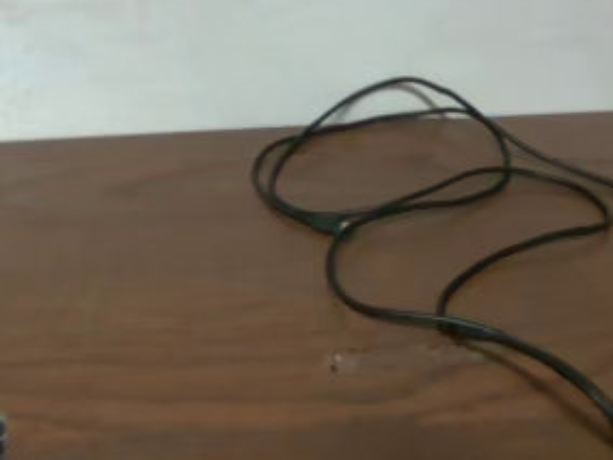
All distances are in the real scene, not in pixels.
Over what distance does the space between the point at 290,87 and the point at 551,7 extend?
0.737 feet

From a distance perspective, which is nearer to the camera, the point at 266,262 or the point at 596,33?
the point at 266,262

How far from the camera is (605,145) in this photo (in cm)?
56.1

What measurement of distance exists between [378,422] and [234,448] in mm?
67

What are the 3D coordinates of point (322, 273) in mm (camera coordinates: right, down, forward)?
(10, 26, 427)

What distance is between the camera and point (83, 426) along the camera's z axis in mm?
328

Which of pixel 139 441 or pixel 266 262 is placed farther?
pixel 266 262

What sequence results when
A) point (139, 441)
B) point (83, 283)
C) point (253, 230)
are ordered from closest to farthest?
1. point (139, 441)
2. point (83, 283)
3. point (253, 230)

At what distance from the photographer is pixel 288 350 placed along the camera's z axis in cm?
36.7

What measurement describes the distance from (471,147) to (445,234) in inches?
5.31

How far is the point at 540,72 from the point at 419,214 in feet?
0.697

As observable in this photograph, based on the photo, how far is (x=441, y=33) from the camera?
581 mm

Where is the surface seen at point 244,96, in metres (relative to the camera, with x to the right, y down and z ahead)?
(-0.053, -0.115, 0.604)

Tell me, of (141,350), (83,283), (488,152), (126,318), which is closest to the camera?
(141,350)

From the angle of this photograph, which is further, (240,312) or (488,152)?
(488,152)

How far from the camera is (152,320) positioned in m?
0.394

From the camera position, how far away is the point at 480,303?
395mm

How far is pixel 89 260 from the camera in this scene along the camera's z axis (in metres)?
0.450

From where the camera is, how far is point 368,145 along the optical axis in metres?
0.580

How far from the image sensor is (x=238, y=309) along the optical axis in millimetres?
400

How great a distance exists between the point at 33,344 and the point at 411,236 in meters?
0.238

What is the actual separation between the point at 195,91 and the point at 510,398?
0.386m

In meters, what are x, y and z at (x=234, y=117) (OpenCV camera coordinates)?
(-0.063, -0.098, 0.614)
